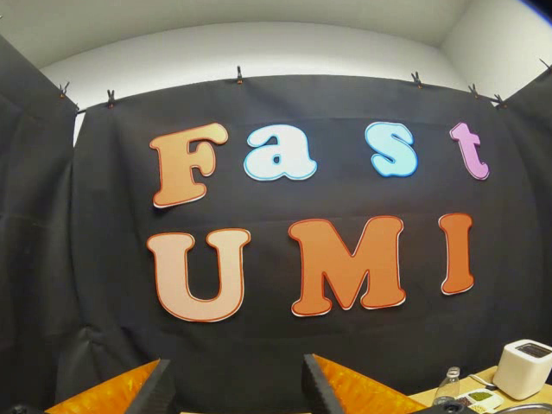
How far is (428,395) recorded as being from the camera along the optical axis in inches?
21.17

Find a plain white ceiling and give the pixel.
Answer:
(231, 1)

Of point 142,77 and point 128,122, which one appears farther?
point 142,77

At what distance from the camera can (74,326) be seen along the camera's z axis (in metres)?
0.612

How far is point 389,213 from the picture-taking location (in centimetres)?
81.2

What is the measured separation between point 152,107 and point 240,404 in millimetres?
1289

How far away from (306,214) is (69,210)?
0.802 meters

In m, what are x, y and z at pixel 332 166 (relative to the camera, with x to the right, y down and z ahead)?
(0.183, -0.150, 0.872)

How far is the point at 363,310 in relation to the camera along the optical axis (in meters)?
0.717

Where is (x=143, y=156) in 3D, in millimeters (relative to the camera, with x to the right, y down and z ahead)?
(-474, -226, 917)

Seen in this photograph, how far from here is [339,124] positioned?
0.936 m

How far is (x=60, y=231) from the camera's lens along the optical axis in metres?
0.688

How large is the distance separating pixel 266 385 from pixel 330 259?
0.460 meters

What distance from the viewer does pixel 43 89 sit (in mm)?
652

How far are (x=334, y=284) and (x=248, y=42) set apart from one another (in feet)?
7.635

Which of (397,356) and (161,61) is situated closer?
(397,356)

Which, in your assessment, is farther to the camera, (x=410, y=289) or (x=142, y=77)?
(x=142, y=77)

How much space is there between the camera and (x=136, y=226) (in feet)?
2.699
